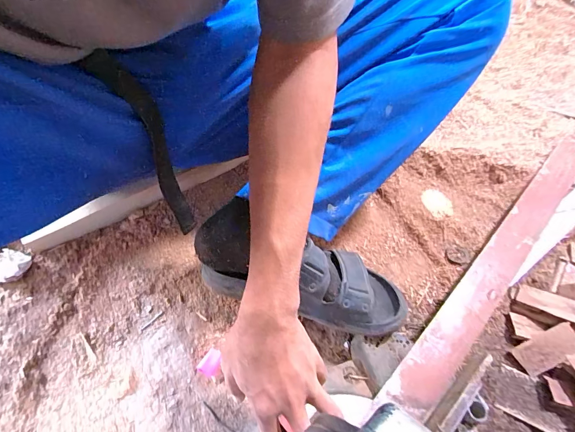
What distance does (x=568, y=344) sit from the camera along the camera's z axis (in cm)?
47.2

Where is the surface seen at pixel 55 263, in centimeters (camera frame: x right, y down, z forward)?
(-33.9, 6.9, 44.7)

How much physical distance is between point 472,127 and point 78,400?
828mm

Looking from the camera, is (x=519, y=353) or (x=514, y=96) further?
(x=514, y=96)

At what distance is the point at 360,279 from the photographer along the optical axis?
1.407 feet

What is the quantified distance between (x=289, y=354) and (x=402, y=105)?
1.029ft

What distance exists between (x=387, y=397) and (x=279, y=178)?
0.283 metres

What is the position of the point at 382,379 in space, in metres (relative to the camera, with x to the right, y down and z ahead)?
(0.109, 0.191, 0.400)

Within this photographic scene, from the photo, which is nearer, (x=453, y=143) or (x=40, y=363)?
(x=40, y=363)

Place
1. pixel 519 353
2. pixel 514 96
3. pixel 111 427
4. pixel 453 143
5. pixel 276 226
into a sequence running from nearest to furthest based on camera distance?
pixel 276 226 < pixel 111 427 < pixel 519 353 < pixel 453 143 < pixel 514 96

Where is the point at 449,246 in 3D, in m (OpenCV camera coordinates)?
(0.259, 0.049, 0.566)

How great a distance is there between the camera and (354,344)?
17.40 inches

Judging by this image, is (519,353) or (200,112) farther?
(519,353)

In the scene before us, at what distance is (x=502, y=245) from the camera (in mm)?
546

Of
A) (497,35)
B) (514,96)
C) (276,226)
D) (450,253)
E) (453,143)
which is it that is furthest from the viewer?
(514,96)

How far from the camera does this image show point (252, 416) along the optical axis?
404 millimetres

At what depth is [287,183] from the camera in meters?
0.285

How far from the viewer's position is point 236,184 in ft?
1.873

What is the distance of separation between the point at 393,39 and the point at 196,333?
449 millimetres

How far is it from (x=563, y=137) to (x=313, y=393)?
76.4 cm

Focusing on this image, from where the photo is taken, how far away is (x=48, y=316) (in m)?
0.424

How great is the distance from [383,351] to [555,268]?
350 millimetres

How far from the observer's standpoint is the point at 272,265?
0.287 m
